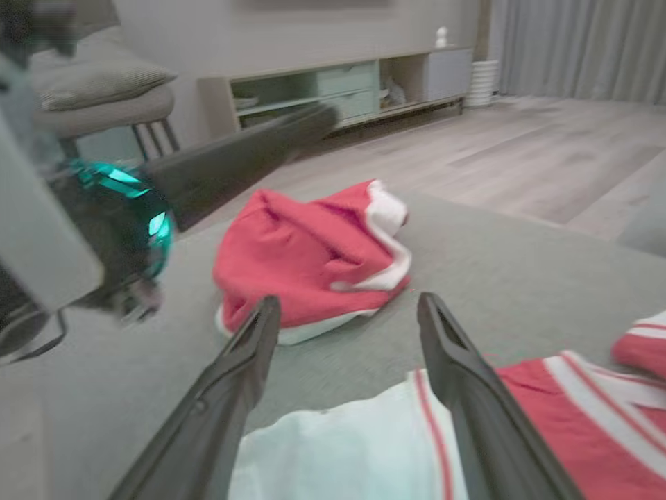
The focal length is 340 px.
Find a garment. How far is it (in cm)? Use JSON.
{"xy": [313, 252], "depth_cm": 28.7}
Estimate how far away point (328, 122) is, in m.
0.145
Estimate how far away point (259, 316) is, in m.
0.098
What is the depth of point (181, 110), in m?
1.878
